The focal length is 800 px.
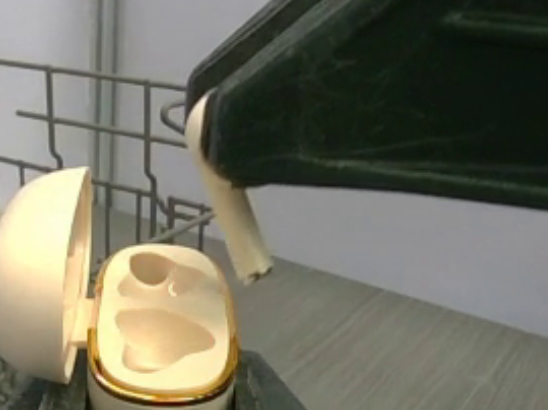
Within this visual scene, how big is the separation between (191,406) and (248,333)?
0.627 metres

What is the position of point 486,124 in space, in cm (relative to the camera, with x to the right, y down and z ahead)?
(3.0, -1.1, 12.1)

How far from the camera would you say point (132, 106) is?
1.016m

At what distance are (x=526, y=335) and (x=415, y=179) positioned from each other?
0.721 meters

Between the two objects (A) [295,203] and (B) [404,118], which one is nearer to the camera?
(B) [404,118]

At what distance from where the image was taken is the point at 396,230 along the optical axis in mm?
878

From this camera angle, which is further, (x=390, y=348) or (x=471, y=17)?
(x=390, y=348)

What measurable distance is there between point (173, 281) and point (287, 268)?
0.764 m

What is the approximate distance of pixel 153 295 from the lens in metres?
0.127

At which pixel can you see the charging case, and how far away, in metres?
(159, 394), 0.110 metres

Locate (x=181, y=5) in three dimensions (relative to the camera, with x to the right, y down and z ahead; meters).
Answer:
(-0.111, -0.234, 0.954)

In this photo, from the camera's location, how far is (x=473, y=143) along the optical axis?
12.2cm

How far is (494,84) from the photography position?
0.119m

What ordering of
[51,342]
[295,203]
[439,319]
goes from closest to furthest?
[51,342] → [439,319] → [295,203]

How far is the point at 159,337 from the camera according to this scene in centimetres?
12.2

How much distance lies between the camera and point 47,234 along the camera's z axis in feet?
0.370

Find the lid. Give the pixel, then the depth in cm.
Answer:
[35, 275], 10.8 cm

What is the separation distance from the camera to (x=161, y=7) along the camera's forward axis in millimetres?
969

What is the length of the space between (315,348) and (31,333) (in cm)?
62.6
